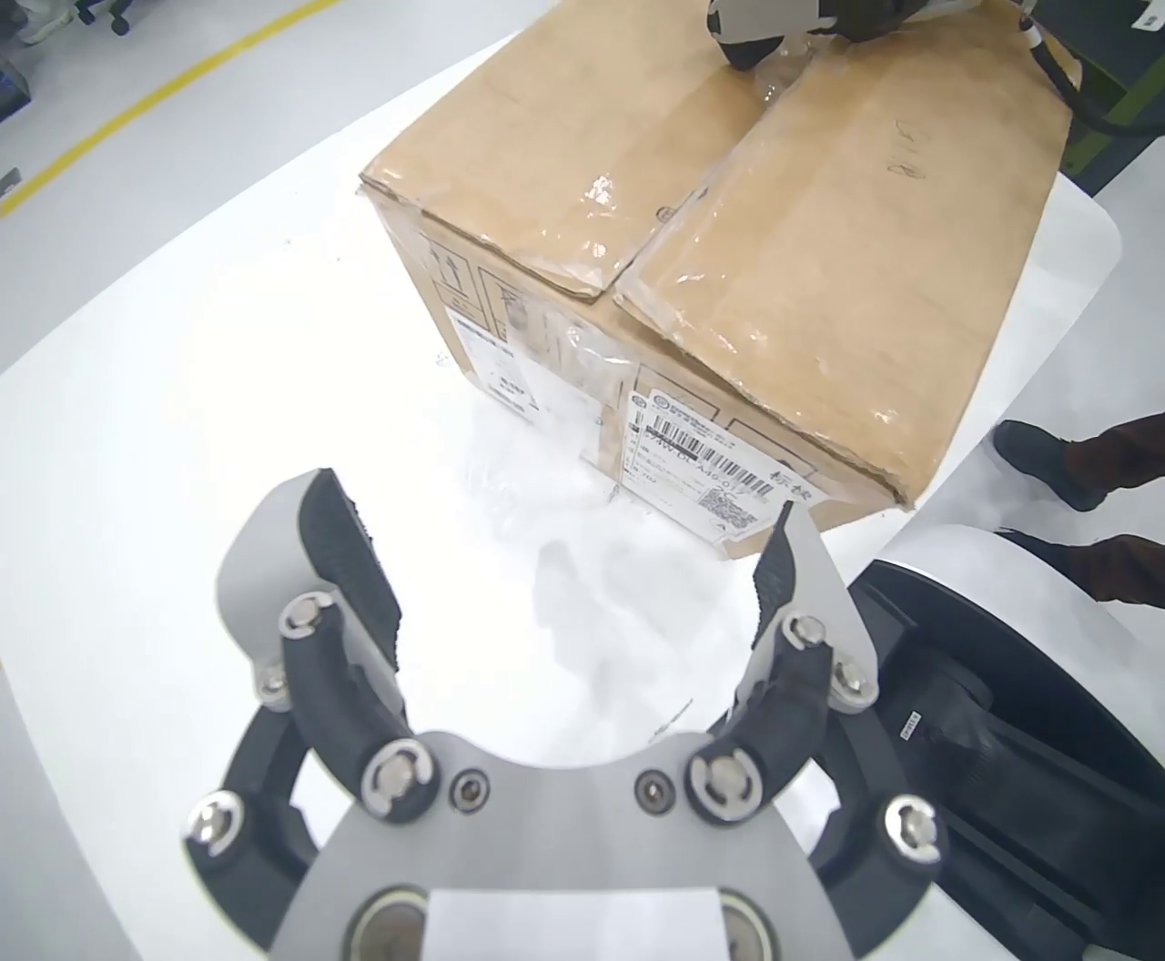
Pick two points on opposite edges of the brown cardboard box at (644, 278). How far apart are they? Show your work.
Physical size: about 26.1 cm
Endpoints: (412, 278), (1017, 278)
Size in the image = 1017 - 412 = 605 px
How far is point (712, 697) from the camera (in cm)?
26.7
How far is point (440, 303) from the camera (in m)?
0.234
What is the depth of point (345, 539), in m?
0.101
